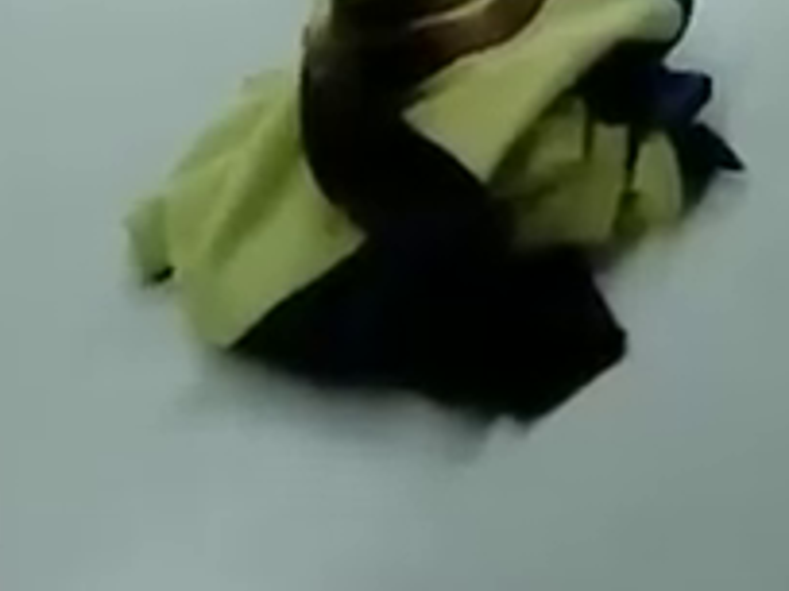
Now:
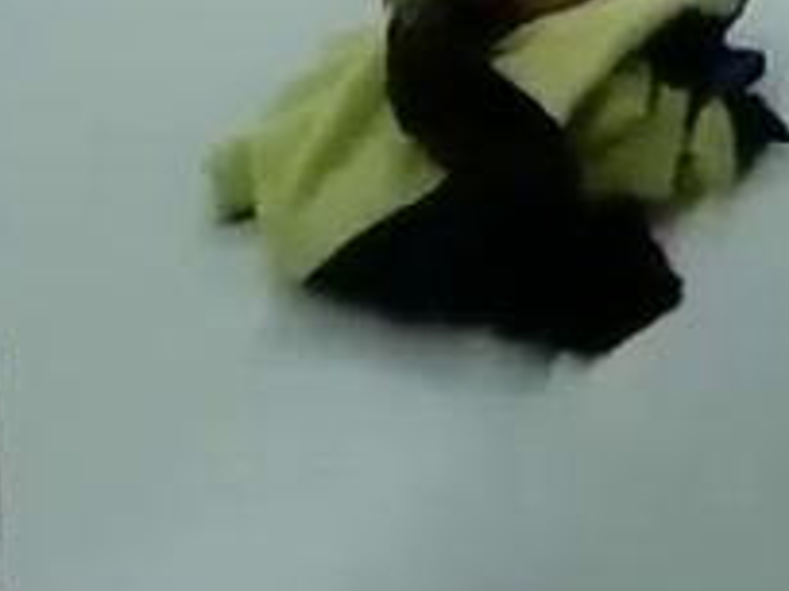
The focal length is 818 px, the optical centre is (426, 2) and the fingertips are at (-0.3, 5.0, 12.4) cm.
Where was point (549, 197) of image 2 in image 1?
[478, 253]
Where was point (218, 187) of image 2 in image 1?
[136, 246]
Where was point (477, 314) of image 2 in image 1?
[407, 381]
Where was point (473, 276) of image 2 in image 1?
[401, 340]
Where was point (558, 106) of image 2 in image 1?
[482, 160]
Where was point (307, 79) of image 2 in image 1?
[224, 127]
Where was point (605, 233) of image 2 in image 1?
[542, 284]
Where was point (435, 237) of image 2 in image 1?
[361, 300]
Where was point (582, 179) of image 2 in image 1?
[514, 231]
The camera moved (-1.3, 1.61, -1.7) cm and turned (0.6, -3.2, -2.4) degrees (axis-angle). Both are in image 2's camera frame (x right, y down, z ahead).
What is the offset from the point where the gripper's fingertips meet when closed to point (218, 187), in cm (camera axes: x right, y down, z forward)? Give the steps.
Match in image 1: (136, 246)
Lens distortion: too large to triangulate
Depth ≈ 28.2 cm
Right of the camera ≈ -7.5 cm
Down from the camera ≈ 6.7 cm
Offset = (right, down, depth) − fingertips = (-7.5, 6.7, 28.2) − (-0.3, 5.0, 12.4) = (-7.2, 1.7, 15.8) cm
If I closed now, would that point be between the fingertips? no
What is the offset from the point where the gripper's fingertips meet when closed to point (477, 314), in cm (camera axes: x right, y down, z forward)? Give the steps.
Match in image 1: (407, 381)
Lens distortion: too large to triangulate
Depth ≈ 24.4 cm
Right of the camera ≈ 1.6 cm
Down from the camera ≈ 9.9 cm
Offset = (right, down, depth) − fingertips = (1.6, 9.9, 24.4) − (-0.3, 5.0, 12.4) = (1.9, 4.9, 12.0) cm
If I closed now, would that point be between the fingertips? no
